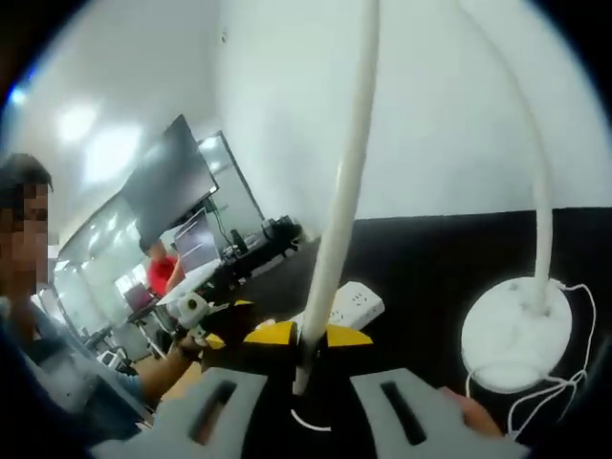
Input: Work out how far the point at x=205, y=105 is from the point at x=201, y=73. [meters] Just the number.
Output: 0.48
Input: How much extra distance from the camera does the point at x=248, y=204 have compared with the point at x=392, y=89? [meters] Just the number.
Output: 2.35
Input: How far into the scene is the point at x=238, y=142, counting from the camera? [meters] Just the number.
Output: 1.77
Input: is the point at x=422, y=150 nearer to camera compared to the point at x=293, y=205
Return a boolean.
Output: True
